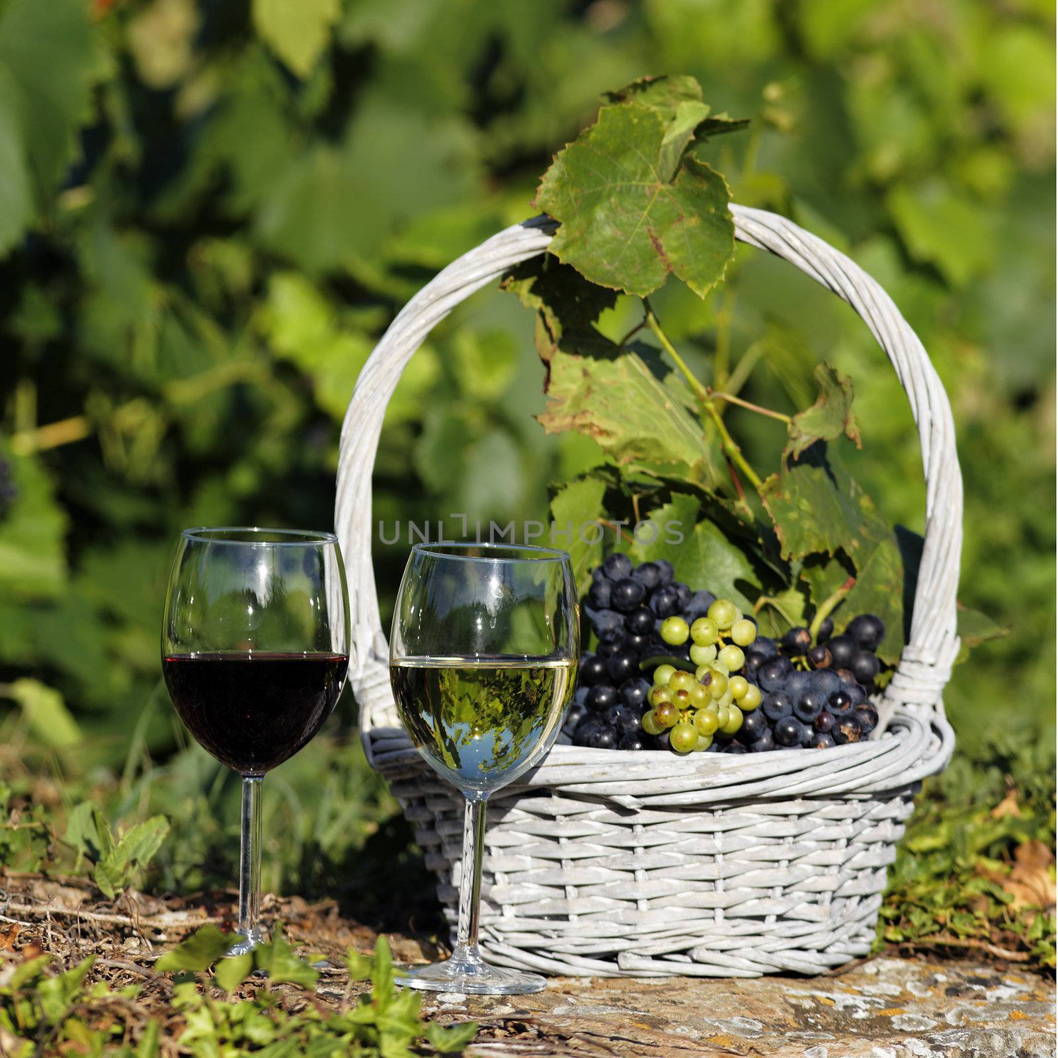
Between the vine leaf at column 839, row 542 and the wine glass at column 481, row 699, what's the distance?
8.8 inches
How far back from the lens is the red wine glass at column 254, row 658?
31.8 inches
What distance is the vine leaf at column 839, row 542 from the camera at?
36.4 inches
Determine whether the basket handle at column 749, row 230 is located at a distance greater than 60 inches from the camera. True or false?
false
